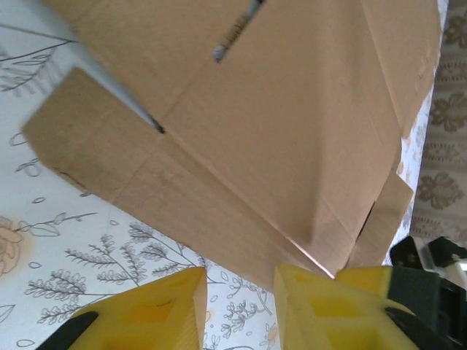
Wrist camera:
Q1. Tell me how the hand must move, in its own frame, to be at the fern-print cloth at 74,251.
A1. Shift 8.1 centimeters to the left, 2.1 centimeters down and 3.8 centimeters forward.

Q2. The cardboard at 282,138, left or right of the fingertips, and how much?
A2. From here, 3.3 centimeters to the right.

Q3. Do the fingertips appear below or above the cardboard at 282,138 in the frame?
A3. In the frame, the fingertips are below the cardboard at 282,138.

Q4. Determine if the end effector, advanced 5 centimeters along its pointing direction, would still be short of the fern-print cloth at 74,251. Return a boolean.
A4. false

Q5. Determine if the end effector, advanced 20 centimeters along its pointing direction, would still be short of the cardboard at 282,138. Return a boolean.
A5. false

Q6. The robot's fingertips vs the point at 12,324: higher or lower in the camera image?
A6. In the camera image, the robot's fingertips appear higher than the point at 12,324.

